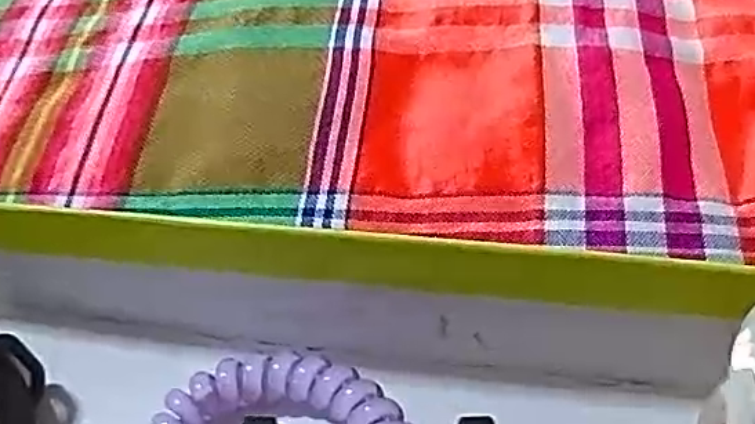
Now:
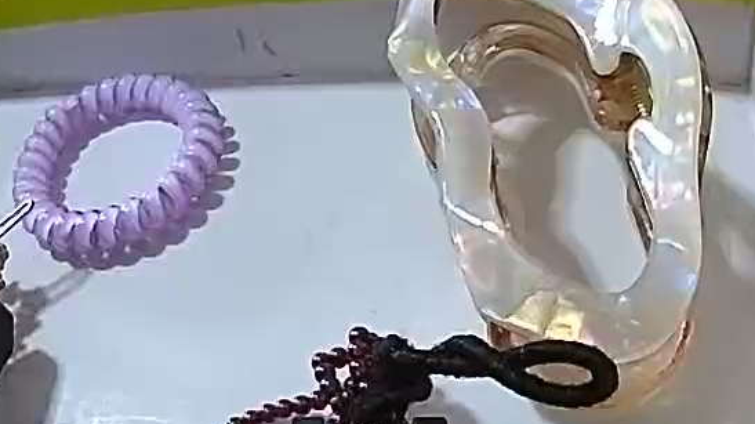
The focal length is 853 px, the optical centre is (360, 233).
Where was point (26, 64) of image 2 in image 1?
[127, 299]
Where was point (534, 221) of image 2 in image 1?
out of view
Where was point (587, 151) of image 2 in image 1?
out of view
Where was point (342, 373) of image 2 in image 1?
out of view
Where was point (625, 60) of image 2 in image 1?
out of view
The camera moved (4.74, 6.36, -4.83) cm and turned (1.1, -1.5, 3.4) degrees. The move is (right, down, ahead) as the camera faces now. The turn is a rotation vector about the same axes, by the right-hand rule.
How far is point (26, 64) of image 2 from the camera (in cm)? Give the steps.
In image 1: (127, 299)
Lens distortion: too large to triangulate
Estimated depth ≈ 20.8 cm
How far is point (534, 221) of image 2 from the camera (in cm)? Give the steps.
In image 1: out of view, so can't triangulate
Estimated depth ≈ 16.1 cm
